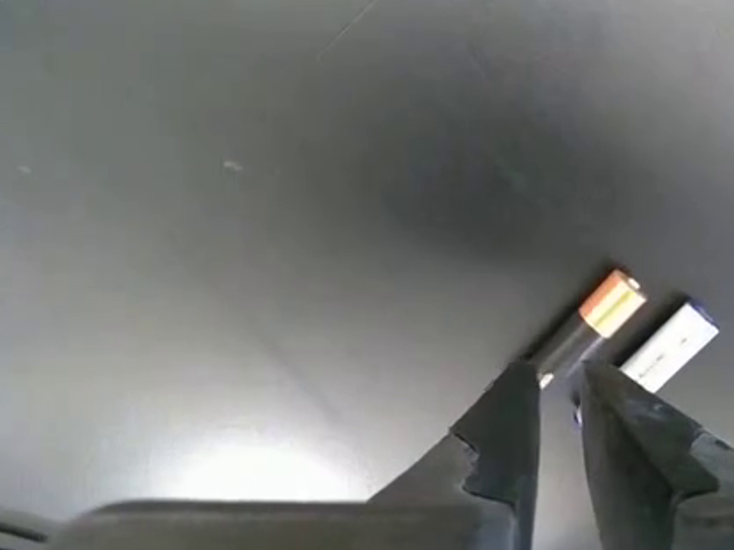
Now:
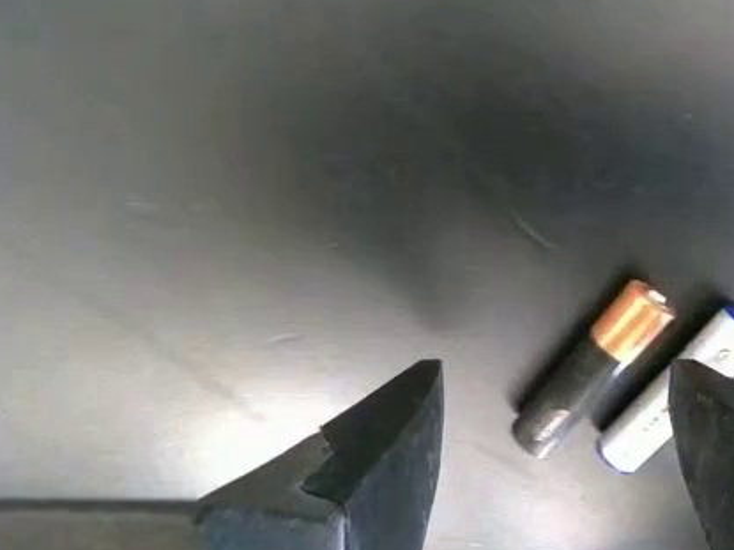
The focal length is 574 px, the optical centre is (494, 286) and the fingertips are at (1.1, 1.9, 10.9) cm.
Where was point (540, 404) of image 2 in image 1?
[533, 367]
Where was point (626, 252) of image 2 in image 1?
[613, 247]
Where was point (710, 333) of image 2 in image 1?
[674, 320]
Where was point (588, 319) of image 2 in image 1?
[578, 298]
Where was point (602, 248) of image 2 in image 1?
[595, 242]
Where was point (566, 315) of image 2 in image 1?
[562, 294]
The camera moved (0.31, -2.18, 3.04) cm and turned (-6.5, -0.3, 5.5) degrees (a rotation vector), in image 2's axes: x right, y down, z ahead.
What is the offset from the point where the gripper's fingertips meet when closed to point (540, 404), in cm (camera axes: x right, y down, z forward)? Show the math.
In image 1: (533, 367)
Lens distortion: small
Corrected for the turn = (533, 367) rotated by (6.5, 0.3, -5.5) degrees = (540, 297)
Disparity in y = 297 - 404 = -107 px
Pixels from centre = 297 - 286 = 11 px
Depth = (focal length * move down - pixels from centre * move ahead) / disparity = (574 * (-2.18) - 11 * 3.04) / (-107) = (-1251.32 - 33.44) / (-107) = -1284.76 / (-107) = 12.0 cm
Right of the camera = (x - centre x) * depth / focal length = (540 - 494) * 12.0 / 574 = 1.0 cm
Down from the camera = (y - centre y) * depth / focal length = (404 - 286) * 12.0 / 574 = 2.5 cm
Offset = (right, down, depth) - fingertips = (1.0, 2.5, 12.0) - (1.1, 1.9, 10.9) = (-0.1, 0.6, 1.1) cm
Would the fingertips close on that exact spot? maybe
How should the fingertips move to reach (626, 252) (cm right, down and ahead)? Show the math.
In image 1: (613, 247)
Lens distortion: small
Corrected for the turn = (613, 247) rotated by (6.5, 0.3, -5.5) degrees = (610, 169)
Disparity in y = 169 - 252 = -83 px
Pixels from centre = 169 - 286 = -117 px
Depth = (focal length * move down - pixels from centre * move ahead) / disparity = (574 * (-2.18) - (-117) * 3.04) / (-83) = (-1251.32 - (-355.68)) / (-83) = -895.64 / (-83) = 10.8 cm
Right of the camera = (x - centre x) * depth / focal length = (626 - 494) * 10.8 / 574 = 2.5 cm
Down from the camera = (y - centre y) * depth / focal length = (252 - 286) * 10.8 / 574 = -0.6 cm
Offset = (right, down, depth) - fingertips = (2.5, -0.6, 10.8) - (1.1, 1.9, 10.9) = (1.4, -2.5, -0.1) cm
Would the fingertips close on that exact spot? no
